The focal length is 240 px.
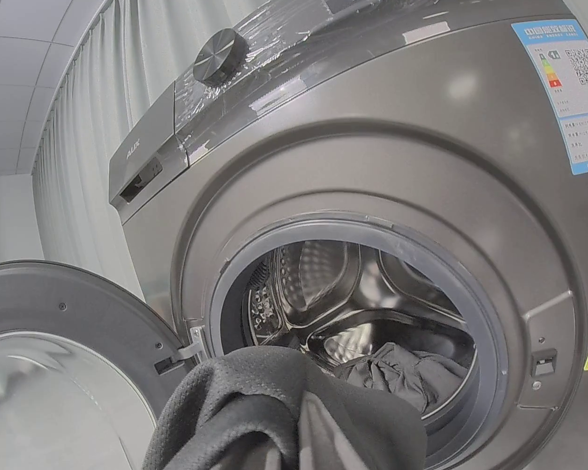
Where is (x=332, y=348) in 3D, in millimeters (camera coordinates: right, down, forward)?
(95, 272, 545)

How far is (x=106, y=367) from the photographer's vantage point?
22.0 cm

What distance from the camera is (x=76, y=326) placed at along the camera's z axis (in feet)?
0.694

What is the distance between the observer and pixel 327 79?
172 mm

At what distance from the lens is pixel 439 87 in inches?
5.49

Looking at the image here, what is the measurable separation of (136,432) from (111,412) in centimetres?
4.4

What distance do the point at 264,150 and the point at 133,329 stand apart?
10.28 inches

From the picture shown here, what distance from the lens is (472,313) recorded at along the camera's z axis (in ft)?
0.493

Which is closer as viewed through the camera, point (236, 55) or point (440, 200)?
point (440, 200)

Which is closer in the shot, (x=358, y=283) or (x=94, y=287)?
(x=94, y=287)

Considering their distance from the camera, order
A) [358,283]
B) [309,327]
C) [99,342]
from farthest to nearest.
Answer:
1. [309,327]
2. [358,283]
3. [99,342]

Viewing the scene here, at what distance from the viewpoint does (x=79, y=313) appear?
0.218m

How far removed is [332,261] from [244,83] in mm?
384

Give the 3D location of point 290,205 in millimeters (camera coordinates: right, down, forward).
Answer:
(-3, -26, 217)

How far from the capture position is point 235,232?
9.90 inches

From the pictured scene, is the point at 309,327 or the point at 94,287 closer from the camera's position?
the point at 94,287

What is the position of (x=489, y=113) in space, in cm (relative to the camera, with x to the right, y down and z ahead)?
(12.7, -8.3, 12.7)

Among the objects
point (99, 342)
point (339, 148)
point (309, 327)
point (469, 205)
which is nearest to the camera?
point (469, 205)

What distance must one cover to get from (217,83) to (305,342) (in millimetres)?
562

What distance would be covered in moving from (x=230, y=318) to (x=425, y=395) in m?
0.310

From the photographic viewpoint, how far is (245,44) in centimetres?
19.6

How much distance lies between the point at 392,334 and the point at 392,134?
0.431 meters

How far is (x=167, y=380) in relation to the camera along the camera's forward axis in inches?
10.19
